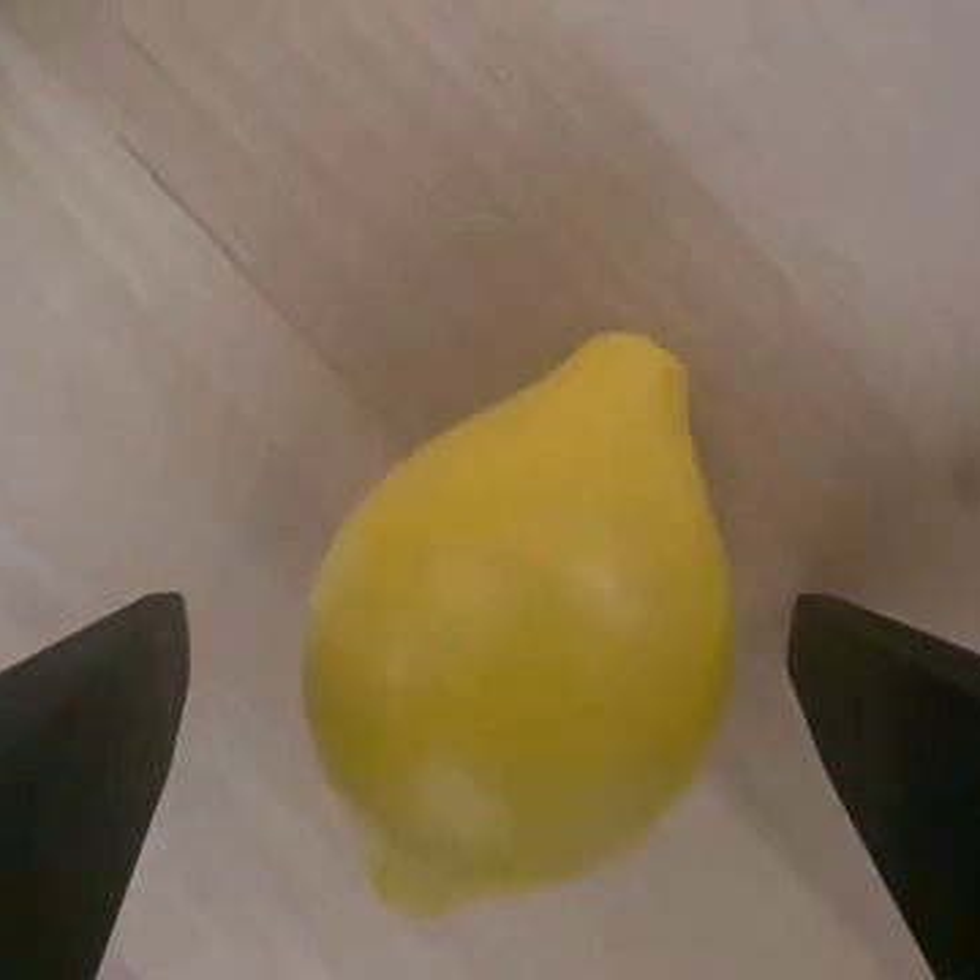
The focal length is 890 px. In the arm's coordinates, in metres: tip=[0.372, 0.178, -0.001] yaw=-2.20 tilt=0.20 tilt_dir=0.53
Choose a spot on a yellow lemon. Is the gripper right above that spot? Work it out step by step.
Yellow lemon: at (518, 613)
Spot straight below the gripper: (518, 640)
Gap right in the image ≈ 0.002 m
Gap up in the image ≈ 0.015 m
Image right, in the arm's axes = (cos(yaw), sin(yaw)) = (cos(-2.20), sin(-2.20)) = (-0.589, -0.808)
Image up, in the arm's axes = (-sin(yaw), cos(yaw)) = (0.808, -0.589)
Move = gap right × image right + gap up × image up = 0.002 × (-0.589, -0.808) + 0.015 × (0.808, -0.589) = (0.011, -0.010) m
Goal = tip + move = (0.372, 0.178) + (0.011, -0.010) = (0.383, 0.168) m
Distance to move = √(0.011² + (-0.010)²) = 0.015 m
Lined up (within 0.02 m)? 0.015 < 0.02, so yes
